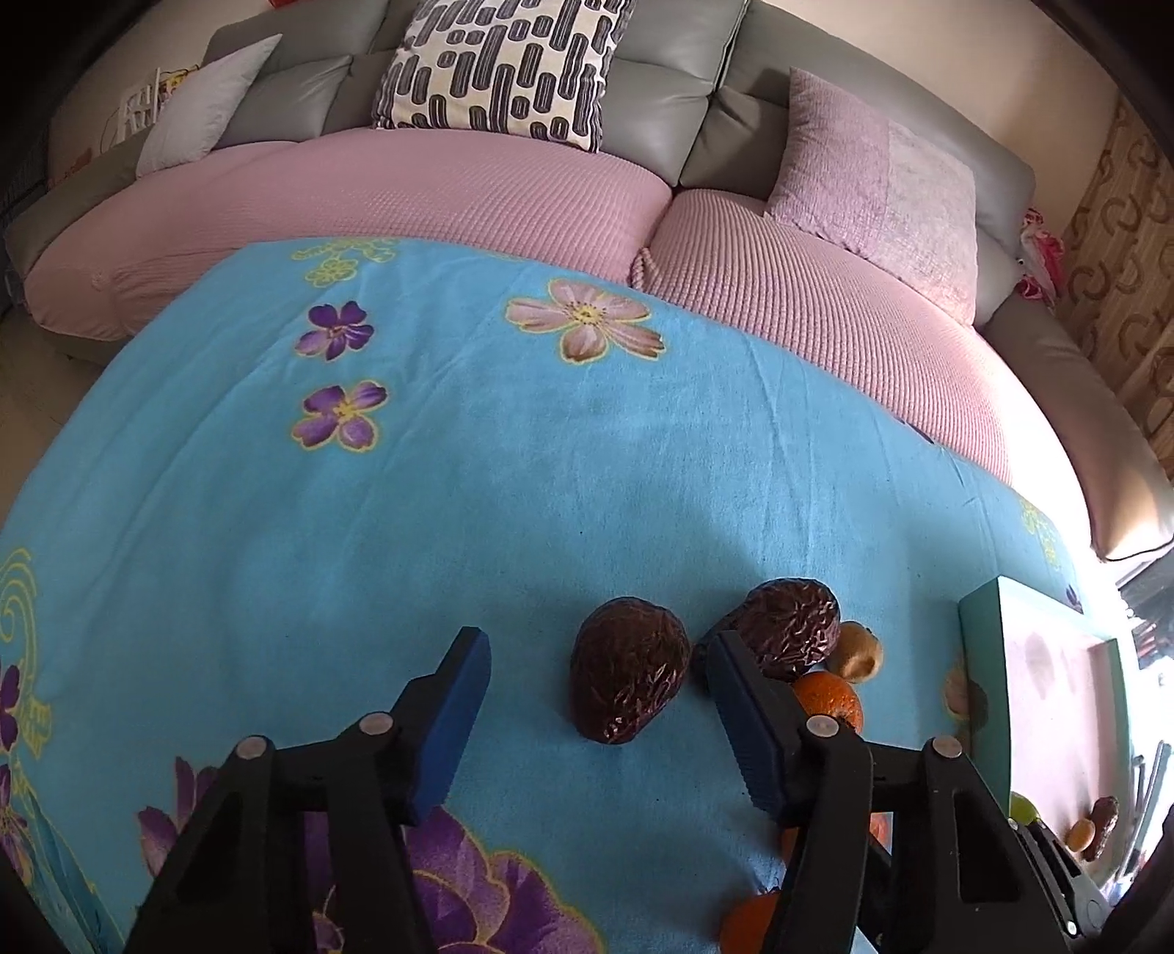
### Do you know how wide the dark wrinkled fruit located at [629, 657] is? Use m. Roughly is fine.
Around 0.03 meters across.

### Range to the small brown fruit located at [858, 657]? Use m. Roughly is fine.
About 0.15 meters.

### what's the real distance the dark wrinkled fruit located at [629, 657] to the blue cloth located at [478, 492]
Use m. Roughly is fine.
I'd say 0.08 meters.

